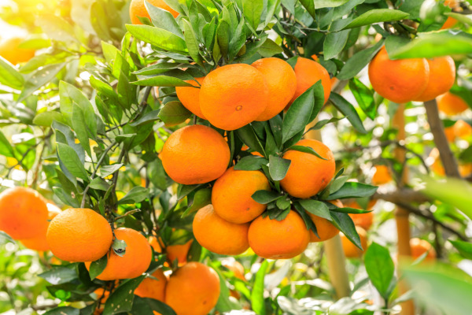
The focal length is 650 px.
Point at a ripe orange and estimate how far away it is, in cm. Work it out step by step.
Position in the image: (234, 96)
Edges: (202, 112), (265, 79)
Span in the image = √((265 - 202)² + (112 - 79)²) = 71 px
True span ≈ 7.1 cm
Depth = focal length · true span / span in the image = 650 · 7.1 / 71 = 65.0 cm
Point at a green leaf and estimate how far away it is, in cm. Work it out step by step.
Position in the image: (377, 17)
Edges: (344, 27), (409, 14)
Span in the image = √((409 - 344)² + (27 - 14)²) = 66 px
True span ≈ 7.3 cm
Depth = focal length · true span / span in the image = 650 · 7.3 / 66 = 71.9 cm
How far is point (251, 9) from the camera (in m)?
0.680
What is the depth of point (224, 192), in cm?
71.0
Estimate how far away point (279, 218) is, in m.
0.712
